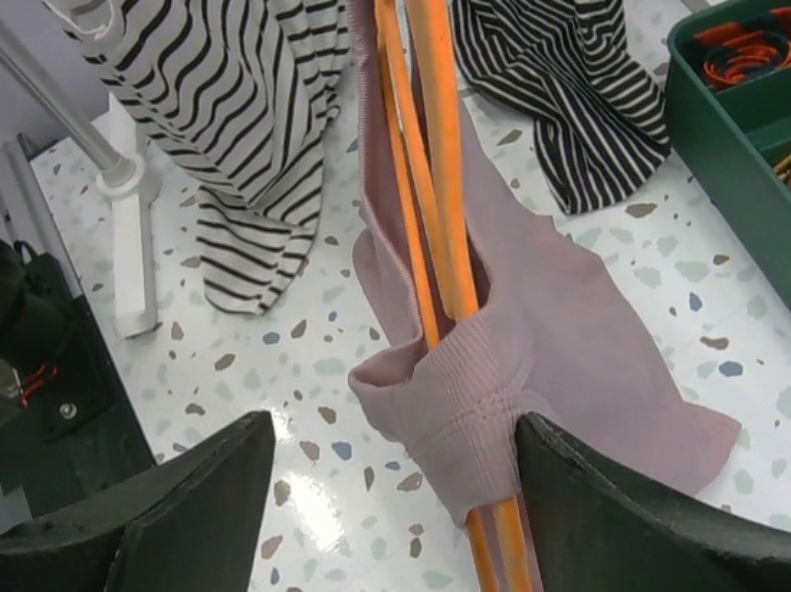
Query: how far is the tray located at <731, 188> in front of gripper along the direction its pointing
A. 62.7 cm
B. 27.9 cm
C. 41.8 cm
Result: B
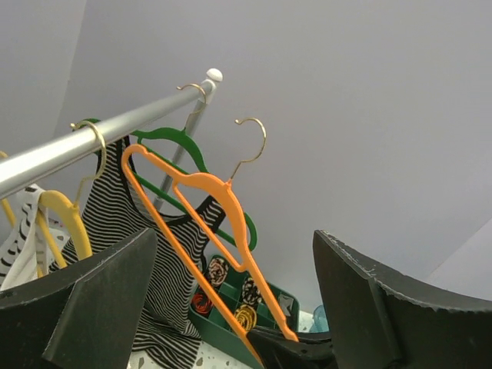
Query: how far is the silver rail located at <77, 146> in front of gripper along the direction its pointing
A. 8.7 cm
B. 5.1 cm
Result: A
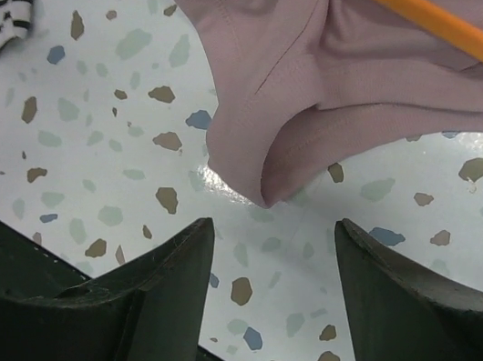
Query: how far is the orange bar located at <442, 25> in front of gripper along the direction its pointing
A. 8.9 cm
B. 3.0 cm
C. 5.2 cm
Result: A
